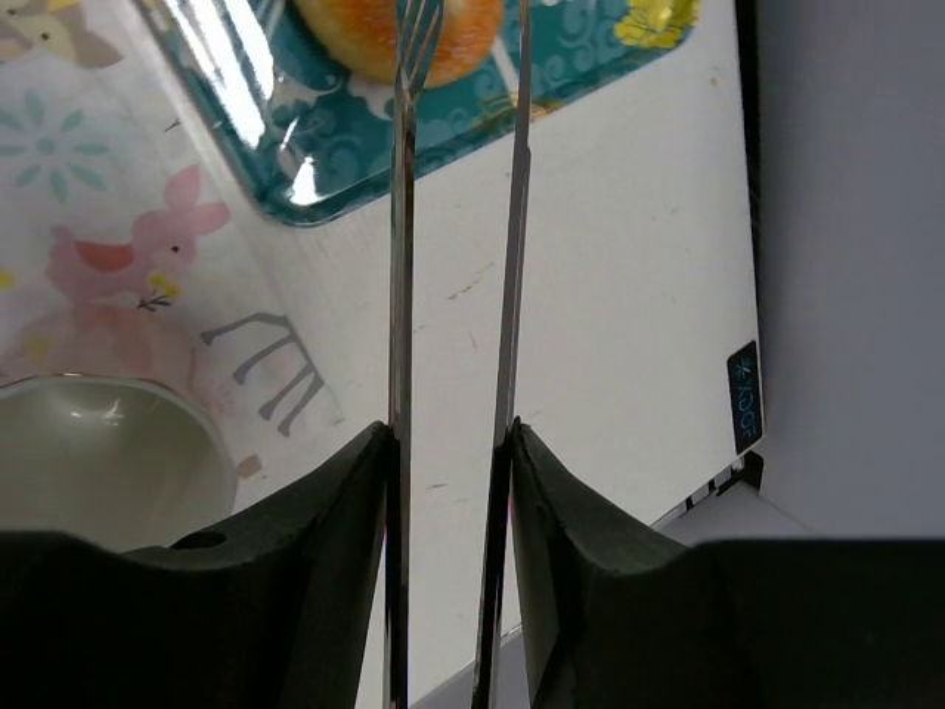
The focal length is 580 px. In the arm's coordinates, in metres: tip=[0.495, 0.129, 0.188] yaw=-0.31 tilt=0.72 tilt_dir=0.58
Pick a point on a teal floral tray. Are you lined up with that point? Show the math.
Teal floral tray: pixel (303, 126)
Where the gripper would land if it went straight down: (297, 292)
Gap right in the picture ≈ 0.008 m
Gap up in the picture ≈ 0.077 m
Picture right, in the arm's axes = (cos(yaw), sin(yaw)) = (cos(-0.31), sin(-0.31)) = (0.952, -0.305)
Picture up, in the arm's axes = (-sin(yaw), cos(yaw)) = (0.305, 0.952)
Move = gap right × picture right + gap up × picture up = 0.008 × (0.952, -0.305) + 0.077 × (0.305, 0.952) = (0.031, 0.071) m
Target = tip + move = (0.495, 0.129) + (0.031, 0.071) = (0.526, 0.200) m
Length of the move = √(0.031² + 0.071²) = 0.077 m
Lined up (within 0.02 m)? 0.077 ≥ 0.02, so no
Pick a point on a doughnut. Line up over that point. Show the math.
Doughnut: pixel (356, 30)
Where the gripper would land if it went straight down: (297, 292)
Gap right in the picture ≈ 0.024 m
Gap up in the picture ≈ 0.113 m
Picture right, in the arm's axes = (cos(yaw), sin(yaw)) = (cos(-0.31), sin(-0.31)) = (0.952, -0.305)
Picture up, in the arm's axes = (-sin(yaw), cos(yaw)) = (0.305, 0.952)
Move = gap right × picture right + gap up × picture up = 0.024 × (0.952, -0.305) + 0.113 × (0.305, 0.952) = (0.057, 0.100) m
Target = tip + move = (0.495, 0.129) + (0.057, 0.100) = (0.552, 0.229) m
Length of the move = √(0.057² + 0.100²) = 0.115 m
Lined up before the move (within 0.02 m)? 0.115 ≥ 0.02, so no
